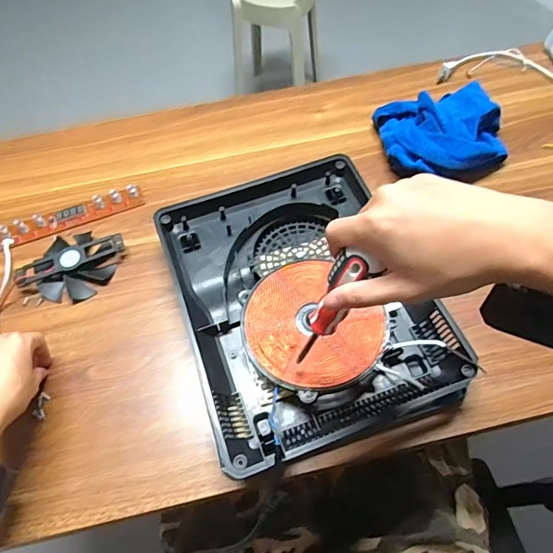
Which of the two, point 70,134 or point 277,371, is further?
point 70,134

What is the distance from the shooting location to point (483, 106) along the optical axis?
64.7 centimetres

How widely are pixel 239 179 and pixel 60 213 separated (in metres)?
0.26

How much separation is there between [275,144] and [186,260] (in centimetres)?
26.0

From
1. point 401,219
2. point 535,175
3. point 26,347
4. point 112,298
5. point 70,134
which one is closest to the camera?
point 401,219

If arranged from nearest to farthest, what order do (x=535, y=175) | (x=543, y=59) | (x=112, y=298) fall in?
(x=112, y=298) → (x=535, y=175) → (x=543, y=59)

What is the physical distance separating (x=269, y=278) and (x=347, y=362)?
132 mm

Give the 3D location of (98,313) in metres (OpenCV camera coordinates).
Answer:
(-0.228, 0.048, 0.589)

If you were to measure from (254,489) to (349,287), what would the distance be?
1.490 feet

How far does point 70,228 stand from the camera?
2.138 ft

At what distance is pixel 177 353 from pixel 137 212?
23.2 centimetres

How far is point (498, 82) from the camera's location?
81.9 centimetres

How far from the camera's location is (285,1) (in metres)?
1.53

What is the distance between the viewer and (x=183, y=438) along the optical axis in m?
0.50

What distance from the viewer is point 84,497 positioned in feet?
1.56

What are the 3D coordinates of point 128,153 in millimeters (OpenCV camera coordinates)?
(-233, -194, 723)

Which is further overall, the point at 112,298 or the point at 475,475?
the point at 475,475

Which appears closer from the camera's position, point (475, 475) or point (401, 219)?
point (401, 219)

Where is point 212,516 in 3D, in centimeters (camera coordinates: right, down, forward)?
(-8.9, 33.5, 64.2)

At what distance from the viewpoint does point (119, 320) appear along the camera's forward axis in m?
0.58

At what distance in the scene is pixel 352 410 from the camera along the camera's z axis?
49.8 centimetres

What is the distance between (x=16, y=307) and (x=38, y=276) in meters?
0.05

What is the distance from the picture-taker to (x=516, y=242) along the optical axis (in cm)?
27.4
